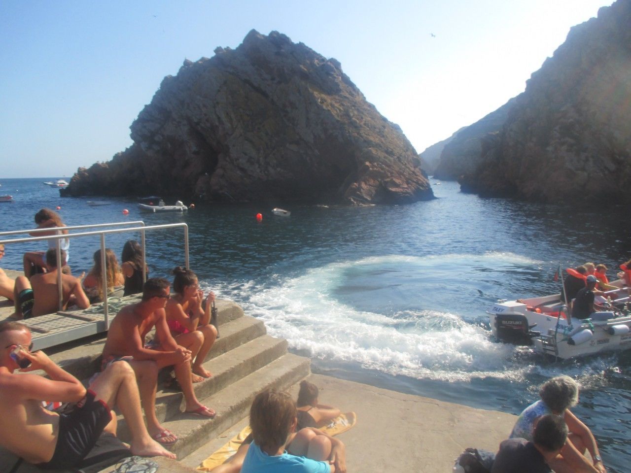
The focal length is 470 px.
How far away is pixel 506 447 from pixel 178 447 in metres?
3.12

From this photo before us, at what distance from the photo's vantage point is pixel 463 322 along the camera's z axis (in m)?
13.2

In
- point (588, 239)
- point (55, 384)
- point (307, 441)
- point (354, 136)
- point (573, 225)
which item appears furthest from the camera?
point (354, 136)

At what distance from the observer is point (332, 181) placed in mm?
66812

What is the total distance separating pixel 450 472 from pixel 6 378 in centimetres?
438

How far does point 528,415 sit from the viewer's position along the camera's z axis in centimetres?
475

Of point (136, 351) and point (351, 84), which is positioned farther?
point (351, 84)

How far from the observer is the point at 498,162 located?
77438 millimetres

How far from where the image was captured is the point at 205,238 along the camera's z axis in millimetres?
33250

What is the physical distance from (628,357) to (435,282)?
816cm

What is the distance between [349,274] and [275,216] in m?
28.9

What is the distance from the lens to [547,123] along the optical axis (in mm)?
64625

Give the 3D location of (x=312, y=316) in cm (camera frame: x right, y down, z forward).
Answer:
(-8, 233, 1355)

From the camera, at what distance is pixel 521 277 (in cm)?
2025

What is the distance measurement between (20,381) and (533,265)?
2340 centimetres

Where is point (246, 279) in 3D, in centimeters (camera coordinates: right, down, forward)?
(-289, 180, 1944)

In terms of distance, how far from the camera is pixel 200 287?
18141mm

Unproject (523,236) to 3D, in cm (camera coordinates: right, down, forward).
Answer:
(1486, 2, 3331)

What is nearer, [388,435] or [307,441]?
[307,441]

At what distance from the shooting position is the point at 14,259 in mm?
22406

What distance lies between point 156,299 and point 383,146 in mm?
63827

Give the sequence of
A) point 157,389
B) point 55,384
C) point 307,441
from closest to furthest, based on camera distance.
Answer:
point 55,384, point 307,441, point 157,389
